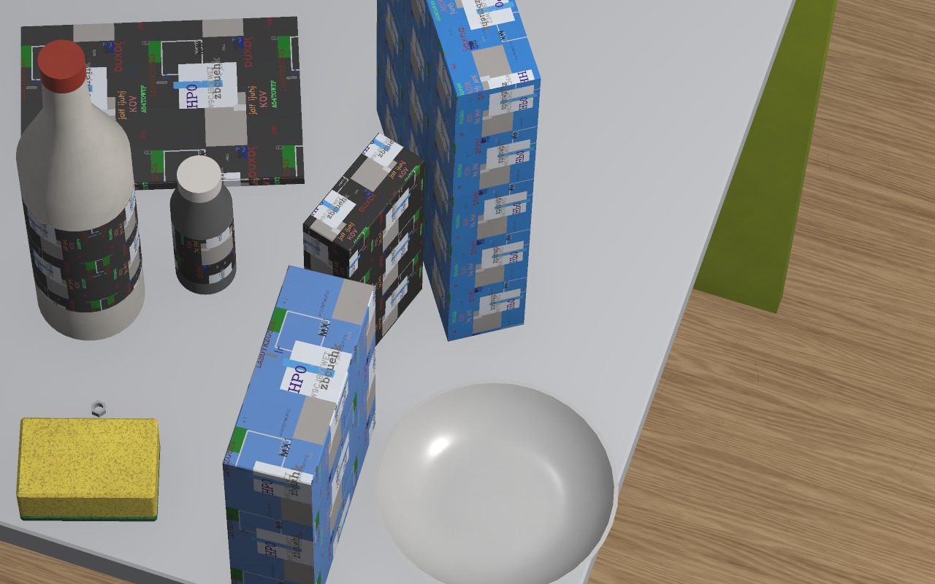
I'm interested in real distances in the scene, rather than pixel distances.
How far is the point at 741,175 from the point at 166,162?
0.77m

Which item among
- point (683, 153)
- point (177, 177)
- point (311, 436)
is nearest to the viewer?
point (311, 436)

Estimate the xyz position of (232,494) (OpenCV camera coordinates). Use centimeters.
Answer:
(-15.0, 13.0, 248.1)

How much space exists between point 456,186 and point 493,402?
7.93 inches

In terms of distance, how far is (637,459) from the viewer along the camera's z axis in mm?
3497

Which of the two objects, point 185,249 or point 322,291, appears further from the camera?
point 185,249

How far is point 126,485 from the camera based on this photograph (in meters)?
2.61

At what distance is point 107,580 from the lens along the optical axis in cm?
342.6

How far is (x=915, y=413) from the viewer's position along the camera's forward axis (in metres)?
3.53

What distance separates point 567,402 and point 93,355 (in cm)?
33.4

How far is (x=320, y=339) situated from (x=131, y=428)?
20.4 cm

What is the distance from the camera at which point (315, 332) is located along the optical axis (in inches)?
98.15

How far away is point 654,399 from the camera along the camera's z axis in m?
3.53

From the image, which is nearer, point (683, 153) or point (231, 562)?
point (231, 562)

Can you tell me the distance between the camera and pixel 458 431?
2.67m

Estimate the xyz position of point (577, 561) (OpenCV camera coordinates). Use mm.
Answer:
(74, 182, 2604)

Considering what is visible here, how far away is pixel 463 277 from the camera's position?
8.660 ft
